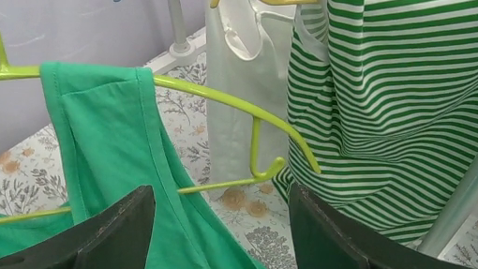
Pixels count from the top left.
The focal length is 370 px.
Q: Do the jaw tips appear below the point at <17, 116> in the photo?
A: Yes.
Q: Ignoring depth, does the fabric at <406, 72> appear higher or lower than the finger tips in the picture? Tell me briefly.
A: In the picture, the fabric at <406, 72> appears higher than the finger tips.
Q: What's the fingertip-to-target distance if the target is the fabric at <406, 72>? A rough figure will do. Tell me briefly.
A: I'd put it at 23cm.
